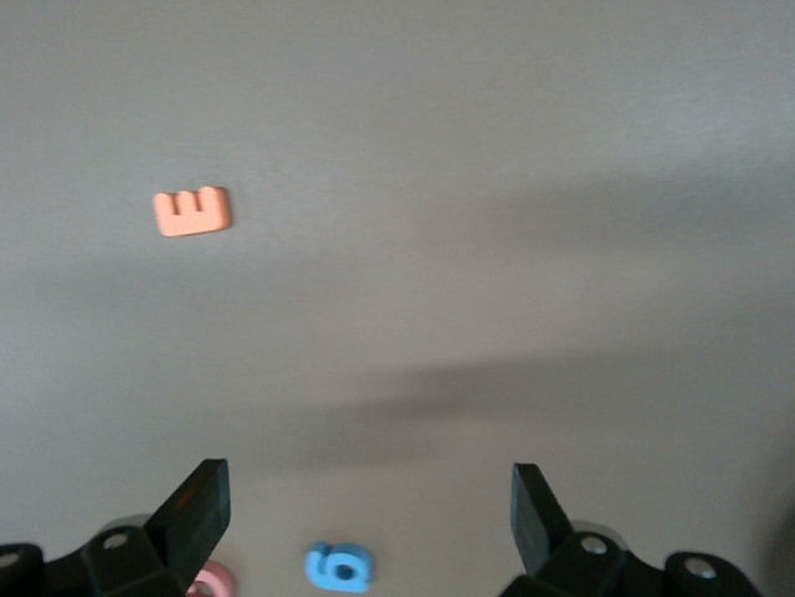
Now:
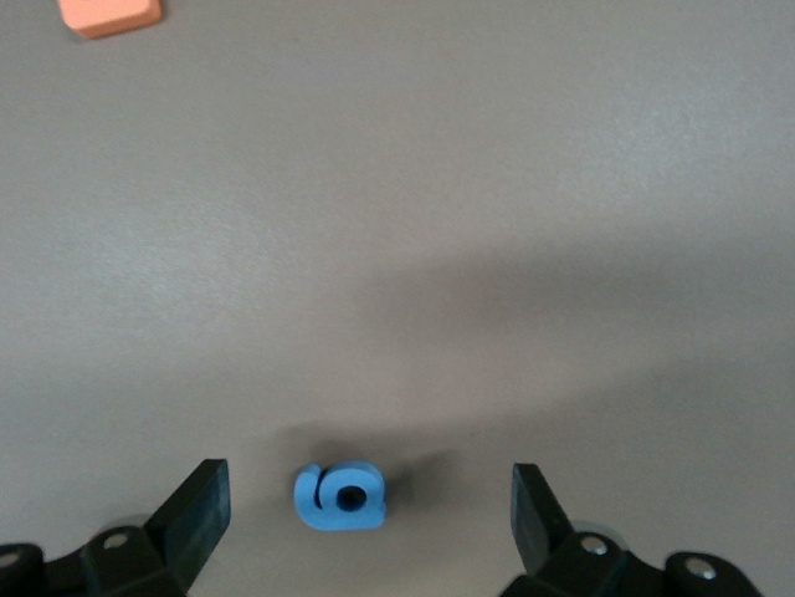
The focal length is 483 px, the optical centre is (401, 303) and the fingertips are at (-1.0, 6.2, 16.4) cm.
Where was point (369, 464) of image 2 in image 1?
[361, 549]
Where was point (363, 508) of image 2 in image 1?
[353, 579]
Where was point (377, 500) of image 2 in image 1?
[364, 577]
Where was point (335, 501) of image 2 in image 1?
[333, 572]
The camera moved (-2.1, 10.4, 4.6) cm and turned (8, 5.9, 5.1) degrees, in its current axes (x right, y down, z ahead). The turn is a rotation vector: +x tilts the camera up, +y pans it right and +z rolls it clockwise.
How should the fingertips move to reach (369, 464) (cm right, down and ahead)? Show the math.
Match in image 1: (361, 549)
Lens distortion: small
Without the rotation = (361, 549) rotated by (-8, -5.9, -5.1) degrees = (332, 650)
Parallax in y = 650 - 464 = 186 px
Pixels from centre = 650 - 303 = 347 px
Depth = (focal length * move down - pixels from centre * move ahead) / parallax = (483 * 10.4 - 347 * 4.6) / 186 = (5023.2 - 1596.2) / 186 = 3427 / 186 = 18.4 cm
Right of the camera = (x - centre x) * depth / focal length = (369 - 401) * 18.4 / 483 = -1.2 cm
Down from the camera = (y - centre y) * depth / focal length = (464 - 303) * 18.4 / 483 = 6.1 cm
From the fingertips = (right, down, depth) - fingertips = (-1.2, 6.1, 18.4) - (-1.0, 6.2, 16.4) = (-0.2, -0.1, 2.0) cm
Between the fingers? no
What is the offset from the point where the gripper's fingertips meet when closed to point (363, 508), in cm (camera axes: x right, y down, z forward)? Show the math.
Match in image 1: (353, 579)
Lens distortion: small
Without the rotation = (353, 579) rotated by (-8, -5.9, -5.1) degrees = (326, 688)
Parallax in y = 688 - 508 = 180 px
Pixels from centre = 688 - 303 = 385 px
Depth = (focal length * move down - pixels from centre * move ahead) / parallax = (483 * 10.4 - 385 * 4.6) / 180 = (5023.2 - 1771) / 180 = 3252.2 / 180 = 18.1 cm
Right of the camera = (x - centre x) * depth / focal length = (363 - 401) * 18.1 / 483 = -1.4 cm
Down from the camera = (y - centre y) * depth / focal length = (508 - 303) * 18.1 / 483 = 7.7 cm
From the fingertips = (right, down, depth) - fingertips = (-1.4, 7.7, 18.1) - (-1.0, 6.2, 16.4) = (-0.4, 1.5, 1.7) cm
Between the fingers? no
